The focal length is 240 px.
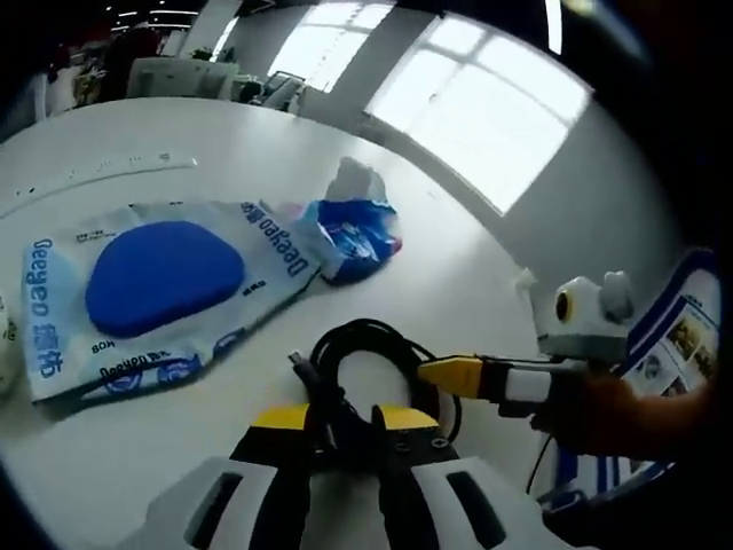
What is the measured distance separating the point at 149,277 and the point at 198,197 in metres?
0.127

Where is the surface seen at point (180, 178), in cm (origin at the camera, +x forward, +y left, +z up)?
(19.8, 19.5, 12.7)

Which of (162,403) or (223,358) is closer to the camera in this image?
(162,403)

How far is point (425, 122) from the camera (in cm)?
188.2

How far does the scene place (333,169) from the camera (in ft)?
1.347

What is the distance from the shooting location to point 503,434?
7.12 inches

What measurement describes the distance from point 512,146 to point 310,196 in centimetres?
204.6

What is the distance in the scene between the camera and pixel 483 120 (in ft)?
4.925

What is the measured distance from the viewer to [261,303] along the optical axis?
0.491ft

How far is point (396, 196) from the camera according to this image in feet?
1.550

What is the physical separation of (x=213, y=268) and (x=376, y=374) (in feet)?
0.435

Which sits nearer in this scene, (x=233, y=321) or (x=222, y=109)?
(x=233, y=321)

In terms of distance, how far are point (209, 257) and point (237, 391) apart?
0.295ft

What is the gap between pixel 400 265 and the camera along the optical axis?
28.4 cm

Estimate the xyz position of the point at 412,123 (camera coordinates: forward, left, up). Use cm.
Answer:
(197.5, -58.5, 169.4)

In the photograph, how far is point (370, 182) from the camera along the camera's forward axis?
0.232 metres

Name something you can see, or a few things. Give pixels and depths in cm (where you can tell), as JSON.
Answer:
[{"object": "flat wet-wipe pouch", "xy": [160, 292], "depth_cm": 10.8}, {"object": "blue tissue pack", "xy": [355, 229], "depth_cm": 23.1}, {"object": "coiled black cable", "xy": [367, 372]}, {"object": "white counter", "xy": [138, 457]}]

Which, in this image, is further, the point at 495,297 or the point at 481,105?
the point at 481,105
